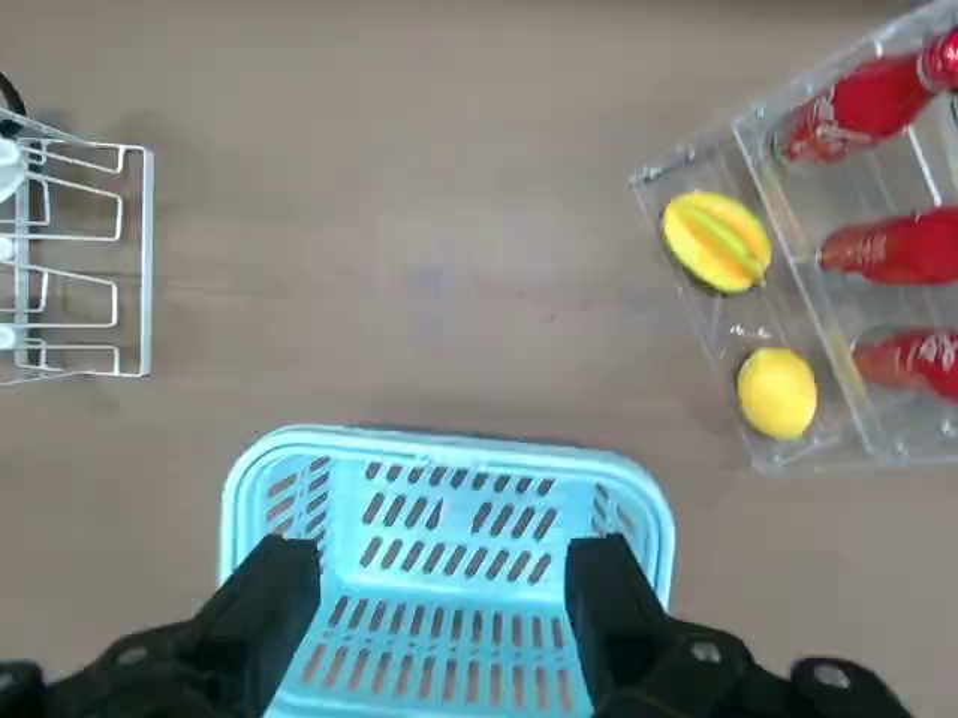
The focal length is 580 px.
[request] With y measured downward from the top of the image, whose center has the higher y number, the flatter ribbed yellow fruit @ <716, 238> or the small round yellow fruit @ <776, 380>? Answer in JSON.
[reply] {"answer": "the small round yellow fruit"}
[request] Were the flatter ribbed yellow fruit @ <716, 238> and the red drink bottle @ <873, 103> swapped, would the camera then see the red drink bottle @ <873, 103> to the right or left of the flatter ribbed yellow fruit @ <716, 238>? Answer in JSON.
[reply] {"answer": "left"}
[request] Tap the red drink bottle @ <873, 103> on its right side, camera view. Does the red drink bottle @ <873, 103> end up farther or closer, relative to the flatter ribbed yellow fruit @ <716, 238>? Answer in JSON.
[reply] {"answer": "closer"}
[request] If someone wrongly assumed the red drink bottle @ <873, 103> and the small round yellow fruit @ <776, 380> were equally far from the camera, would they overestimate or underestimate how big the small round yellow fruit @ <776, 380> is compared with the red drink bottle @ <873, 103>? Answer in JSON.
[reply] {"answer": "underestimate"}
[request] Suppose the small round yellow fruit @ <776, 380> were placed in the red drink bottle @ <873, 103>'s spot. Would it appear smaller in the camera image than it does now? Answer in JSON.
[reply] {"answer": "no"}
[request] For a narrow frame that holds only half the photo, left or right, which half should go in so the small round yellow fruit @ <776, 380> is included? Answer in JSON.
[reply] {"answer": "right"}
